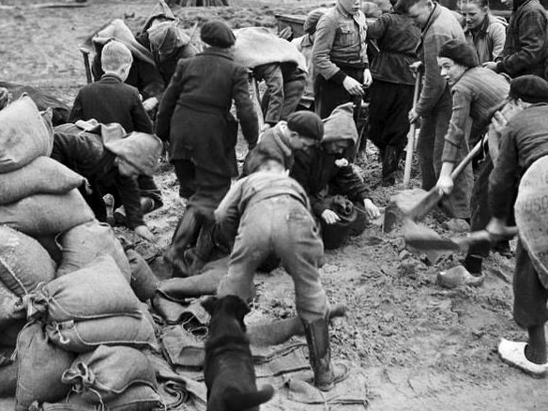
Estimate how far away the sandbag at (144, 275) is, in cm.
630.5
